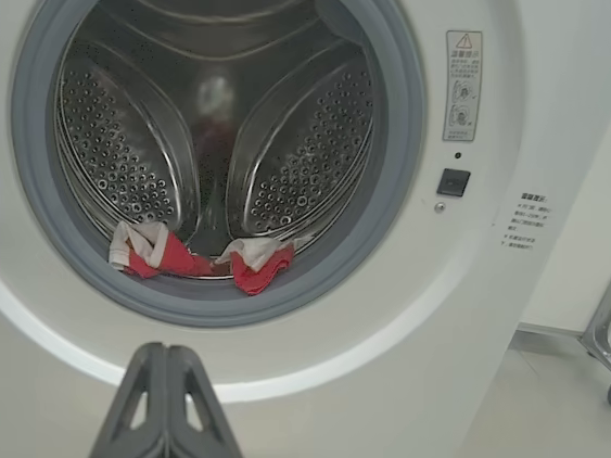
pixel 530,14 camera depth: 42.4cm.
depth at pixel 30,347: 45.4cm.
pixel 605,357 distance from viewpoint: 119.5cm.
closer to viewer pixel 424,300 vs pixel 506,385: Pixel 424,300.
pixel 304,384 z distance from camera: 51.4cm.
